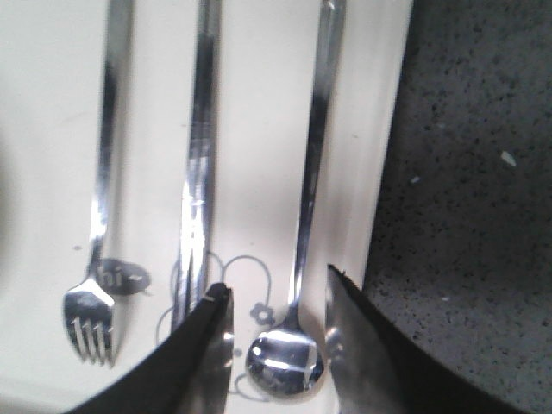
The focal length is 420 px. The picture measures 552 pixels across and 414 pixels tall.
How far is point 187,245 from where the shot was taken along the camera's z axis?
0.197 m

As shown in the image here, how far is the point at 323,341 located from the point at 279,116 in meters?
0.104

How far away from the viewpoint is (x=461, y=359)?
194 mm

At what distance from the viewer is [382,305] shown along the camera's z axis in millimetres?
194

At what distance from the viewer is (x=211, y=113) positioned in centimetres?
18.5

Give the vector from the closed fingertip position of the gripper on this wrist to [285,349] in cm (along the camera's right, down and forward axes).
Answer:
(0.2, 3.9, 8.0)

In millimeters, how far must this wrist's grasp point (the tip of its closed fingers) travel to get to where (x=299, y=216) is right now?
76

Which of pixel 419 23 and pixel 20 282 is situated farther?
pixel 20 282

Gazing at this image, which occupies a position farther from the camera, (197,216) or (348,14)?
(197,216)

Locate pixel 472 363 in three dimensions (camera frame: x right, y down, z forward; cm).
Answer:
(9.0, 7.5, 19.3)

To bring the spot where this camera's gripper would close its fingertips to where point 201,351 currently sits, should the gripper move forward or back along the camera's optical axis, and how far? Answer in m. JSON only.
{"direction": "back", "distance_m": 0.037}

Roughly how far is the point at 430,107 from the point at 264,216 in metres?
0.084

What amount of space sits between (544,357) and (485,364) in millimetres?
25

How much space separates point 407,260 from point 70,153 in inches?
6.29

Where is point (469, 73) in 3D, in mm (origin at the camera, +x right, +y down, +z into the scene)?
(79, -50, 173)

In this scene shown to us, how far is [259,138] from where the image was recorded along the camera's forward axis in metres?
0.185

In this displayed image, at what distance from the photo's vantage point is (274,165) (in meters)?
0.186

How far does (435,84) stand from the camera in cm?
17.5

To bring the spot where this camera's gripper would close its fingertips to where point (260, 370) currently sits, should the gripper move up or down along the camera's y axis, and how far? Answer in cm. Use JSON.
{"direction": "down", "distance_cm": 5.0}

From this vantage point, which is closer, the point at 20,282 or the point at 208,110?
the point at 208,110

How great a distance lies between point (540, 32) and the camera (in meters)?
0.167

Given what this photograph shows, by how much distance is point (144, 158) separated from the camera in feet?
0.631

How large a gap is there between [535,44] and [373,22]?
0.064 metres

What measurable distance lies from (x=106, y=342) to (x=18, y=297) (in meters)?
0.051

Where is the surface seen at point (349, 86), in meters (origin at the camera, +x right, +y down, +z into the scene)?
(0.032, -0.046, 0.177)
